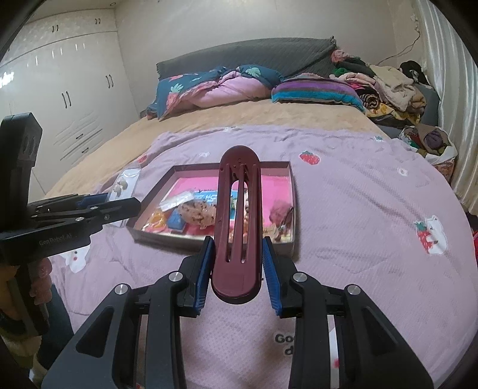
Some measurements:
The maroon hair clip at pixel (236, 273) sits 9.3 centimetres from the camera.
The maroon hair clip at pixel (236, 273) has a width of 3.0 centimetres.
